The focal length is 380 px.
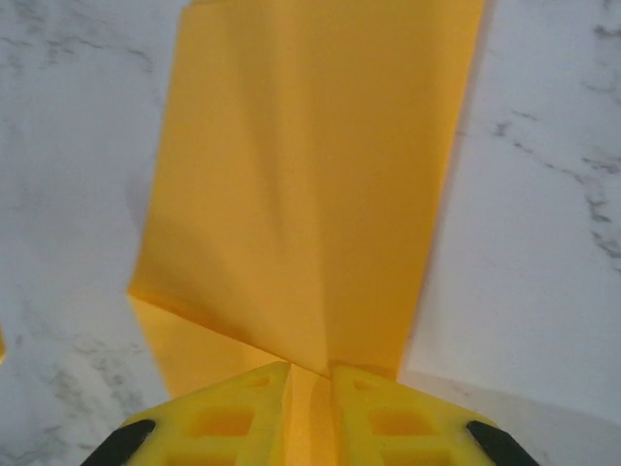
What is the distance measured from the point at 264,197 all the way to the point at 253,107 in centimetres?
2.7

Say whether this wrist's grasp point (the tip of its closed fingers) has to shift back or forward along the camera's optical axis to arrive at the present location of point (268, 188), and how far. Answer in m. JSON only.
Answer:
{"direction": "forward", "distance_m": 0.018}

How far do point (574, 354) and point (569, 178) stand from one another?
35mm

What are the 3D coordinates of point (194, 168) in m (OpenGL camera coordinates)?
(-0.038, 0.022, -0.126)

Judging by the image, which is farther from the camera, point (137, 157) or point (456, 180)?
point (137, 157)

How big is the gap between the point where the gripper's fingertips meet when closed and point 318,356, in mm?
9

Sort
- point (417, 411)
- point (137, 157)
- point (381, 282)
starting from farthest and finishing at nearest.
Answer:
1. point (137, 157)
2. point (381, 282)
3. point (417, 411)

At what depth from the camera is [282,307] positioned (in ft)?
0.35

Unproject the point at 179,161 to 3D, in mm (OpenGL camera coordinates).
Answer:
(-45, 25, -130)

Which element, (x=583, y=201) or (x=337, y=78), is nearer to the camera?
(x=583, y=201)

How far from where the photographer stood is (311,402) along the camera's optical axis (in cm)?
10.2

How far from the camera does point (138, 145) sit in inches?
5.55

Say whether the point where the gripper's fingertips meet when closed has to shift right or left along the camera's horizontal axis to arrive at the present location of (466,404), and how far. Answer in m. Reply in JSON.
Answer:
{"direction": "right", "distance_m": 0.034}

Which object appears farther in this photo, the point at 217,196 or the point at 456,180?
the point at 217,196

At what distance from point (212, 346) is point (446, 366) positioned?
71 millimetres

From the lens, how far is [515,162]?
8.0cm

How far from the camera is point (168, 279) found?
0.431ft

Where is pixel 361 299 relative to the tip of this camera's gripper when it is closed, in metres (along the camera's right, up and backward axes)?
(0.012, 0.020, -0.003)

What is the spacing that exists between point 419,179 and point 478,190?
1.3 centimetres

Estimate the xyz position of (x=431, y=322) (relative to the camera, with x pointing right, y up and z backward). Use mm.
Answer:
(28, -20, -88)

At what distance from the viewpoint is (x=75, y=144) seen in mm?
162

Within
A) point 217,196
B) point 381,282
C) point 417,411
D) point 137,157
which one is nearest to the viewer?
point 417,411

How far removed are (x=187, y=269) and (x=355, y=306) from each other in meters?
0.06

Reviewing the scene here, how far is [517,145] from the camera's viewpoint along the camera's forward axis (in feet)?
0.26

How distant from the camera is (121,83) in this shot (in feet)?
0.48

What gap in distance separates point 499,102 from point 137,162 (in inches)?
4.75

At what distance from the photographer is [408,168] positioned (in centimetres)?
9.1
